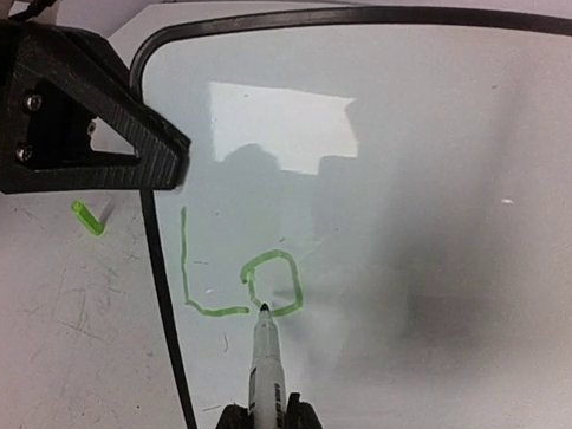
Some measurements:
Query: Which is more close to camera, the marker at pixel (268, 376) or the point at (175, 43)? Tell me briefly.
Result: I'd say the marker at pixel (268, 376).
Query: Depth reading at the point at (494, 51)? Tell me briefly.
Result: Roughly 104 mm from the viewpoint.
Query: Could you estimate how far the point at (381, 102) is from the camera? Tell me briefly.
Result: That's 118 mm.
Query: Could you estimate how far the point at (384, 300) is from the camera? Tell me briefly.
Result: It's 142 mm away.
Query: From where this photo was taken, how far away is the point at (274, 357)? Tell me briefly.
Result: 111 mm.
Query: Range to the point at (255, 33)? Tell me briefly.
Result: 119 mm.
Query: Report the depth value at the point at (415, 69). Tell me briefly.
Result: It's roughly 112 mm from the lens.
